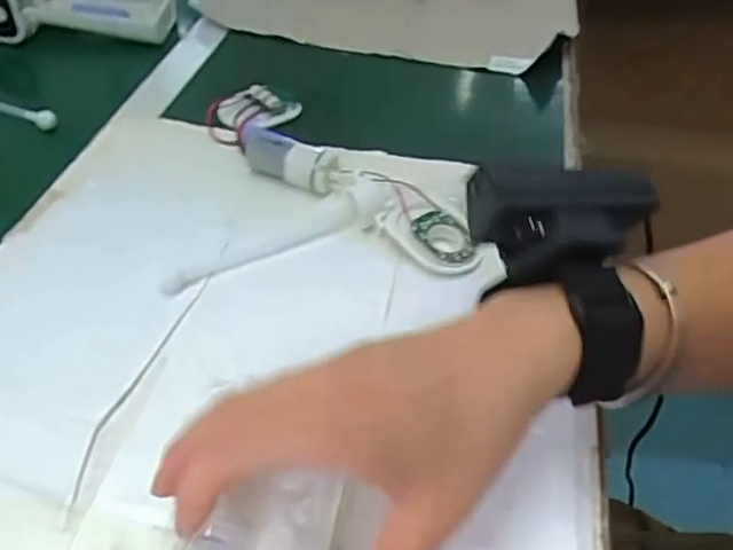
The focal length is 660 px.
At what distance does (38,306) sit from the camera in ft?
1.14

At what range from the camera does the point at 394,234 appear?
386 mm

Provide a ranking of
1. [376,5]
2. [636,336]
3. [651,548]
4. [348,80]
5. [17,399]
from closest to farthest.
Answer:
[636,336]
[17,399]
[651,548]
[348,80]
[376,5]

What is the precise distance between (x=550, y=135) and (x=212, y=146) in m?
0.35

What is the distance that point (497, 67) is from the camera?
56.7 cm

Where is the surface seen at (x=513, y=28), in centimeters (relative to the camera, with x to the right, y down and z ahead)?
(18.2, -30.5, 81.5)

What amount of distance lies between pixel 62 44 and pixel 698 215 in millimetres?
1066

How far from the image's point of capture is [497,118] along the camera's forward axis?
2.051 ft

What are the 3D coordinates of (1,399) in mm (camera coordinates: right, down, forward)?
(-169, 57, 305)

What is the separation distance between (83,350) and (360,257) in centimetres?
15.4

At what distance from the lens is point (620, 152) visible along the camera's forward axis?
3.396ft

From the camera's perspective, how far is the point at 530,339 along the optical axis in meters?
0.24

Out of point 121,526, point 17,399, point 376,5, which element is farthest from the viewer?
point 376,5

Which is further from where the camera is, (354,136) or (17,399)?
(354,136)

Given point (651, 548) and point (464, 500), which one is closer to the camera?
point (464, 500)

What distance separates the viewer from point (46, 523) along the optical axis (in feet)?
0.89

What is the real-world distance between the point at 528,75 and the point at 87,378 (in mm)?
424

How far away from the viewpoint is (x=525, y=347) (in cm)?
23.7

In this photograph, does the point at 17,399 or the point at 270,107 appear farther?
the point at 270,107

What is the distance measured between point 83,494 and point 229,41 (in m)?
0.45

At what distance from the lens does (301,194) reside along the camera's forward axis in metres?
0.42

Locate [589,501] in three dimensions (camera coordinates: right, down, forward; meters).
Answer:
(0.095, 0.097, 0.282)
